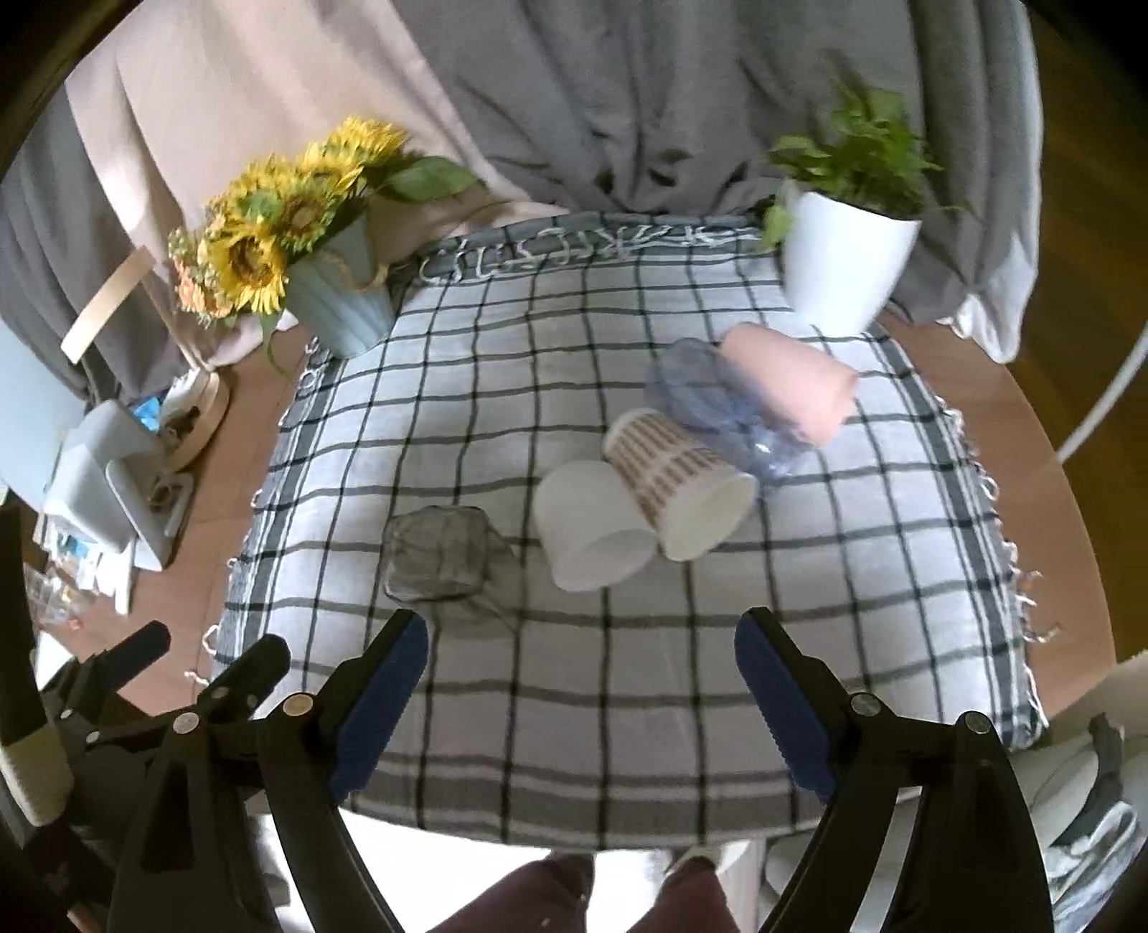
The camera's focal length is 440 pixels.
Input: Out of the patterned paper cup at (687, 490) and the white plant pot at (847, 257), which is closer in?
Output: patterned paper cup
Input: Between the checked cloth at (608, 727) and the pink cup at (798, 380), which is further from where the shot was taken?
Output: pink cup
Input: The white cup at (595, 536): how wide? [millimeters]
Output: 61
Input: I want to know how far the white cup at (595, 536) is from the pink cup at (798, 380). [millimeters]
Output: 184
